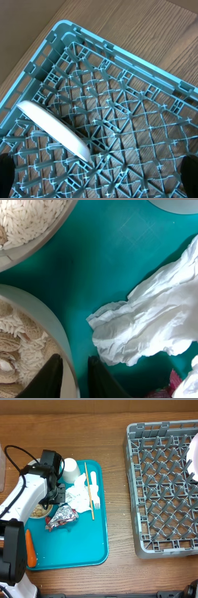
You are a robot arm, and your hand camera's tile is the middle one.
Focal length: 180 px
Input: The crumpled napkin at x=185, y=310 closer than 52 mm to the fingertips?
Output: no
